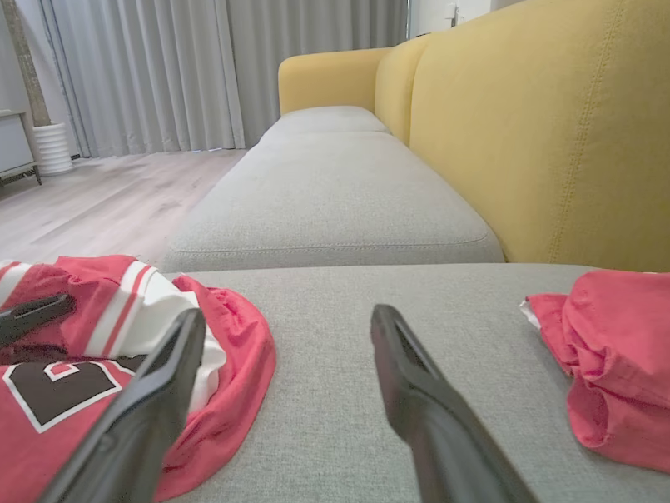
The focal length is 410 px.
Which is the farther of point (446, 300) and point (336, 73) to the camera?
point (336, 73)

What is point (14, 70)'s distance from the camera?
2896mm

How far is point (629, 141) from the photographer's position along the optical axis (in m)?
0.537

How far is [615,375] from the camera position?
0.228 m

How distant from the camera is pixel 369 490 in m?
0.204

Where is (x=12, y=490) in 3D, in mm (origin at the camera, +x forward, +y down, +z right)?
(146, 100, -135)

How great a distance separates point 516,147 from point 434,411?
2.238ft

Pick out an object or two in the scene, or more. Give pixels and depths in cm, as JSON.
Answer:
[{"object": "yellow backrest", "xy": [583, 120], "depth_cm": 55.1}]

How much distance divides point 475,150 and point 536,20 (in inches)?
9.33

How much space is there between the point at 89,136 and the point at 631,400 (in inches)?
169.32

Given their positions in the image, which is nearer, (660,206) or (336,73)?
(660,206)

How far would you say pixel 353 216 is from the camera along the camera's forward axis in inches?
27.09

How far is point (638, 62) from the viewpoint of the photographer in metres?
0.513

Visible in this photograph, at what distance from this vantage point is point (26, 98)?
9.847 ft

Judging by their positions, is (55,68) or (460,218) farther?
(55,68)

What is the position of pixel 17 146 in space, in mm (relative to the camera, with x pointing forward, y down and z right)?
(2484, -696, -2068)

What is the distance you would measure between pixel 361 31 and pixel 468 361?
3.606m

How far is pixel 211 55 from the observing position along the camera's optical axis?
3395 mm
